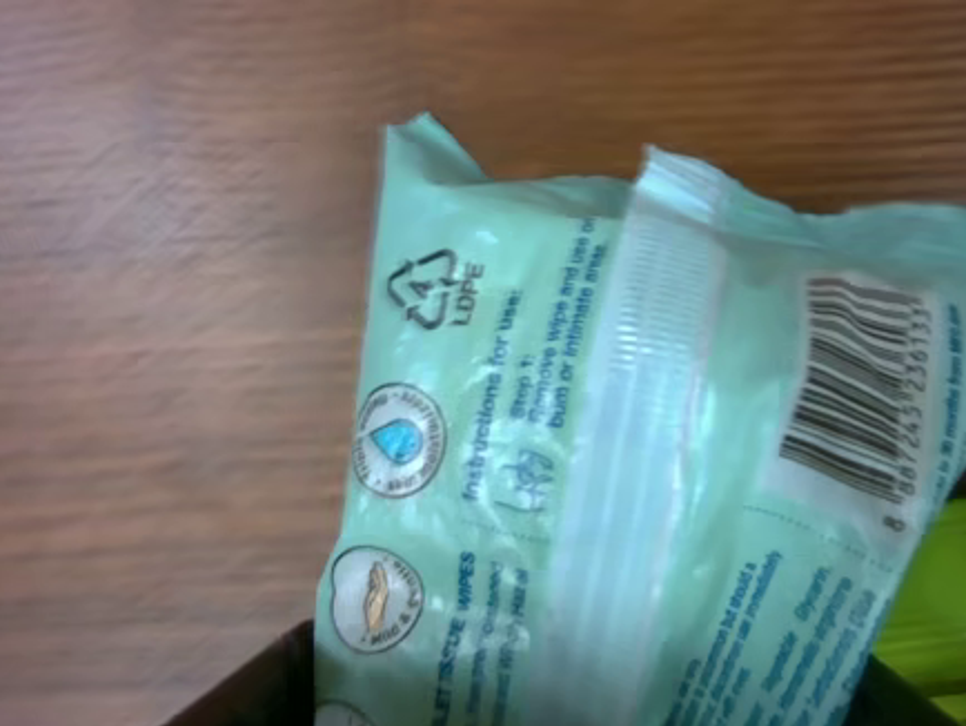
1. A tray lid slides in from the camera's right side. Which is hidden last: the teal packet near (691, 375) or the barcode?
The teal packet
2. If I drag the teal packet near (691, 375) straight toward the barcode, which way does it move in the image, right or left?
Right
